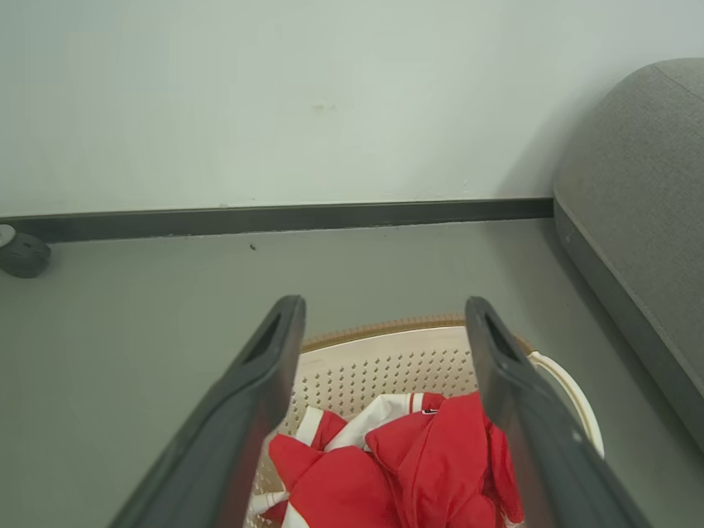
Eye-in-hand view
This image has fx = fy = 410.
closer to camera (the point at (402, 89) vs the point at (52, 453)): point at (52, 453)
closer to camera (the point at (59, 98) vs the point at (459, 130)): point at (59, 98)
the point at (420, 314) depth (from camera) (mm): 575
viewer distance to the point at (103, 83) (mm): 484
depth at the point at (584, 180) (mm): 554
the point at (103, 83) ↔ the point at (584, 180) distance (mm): 627
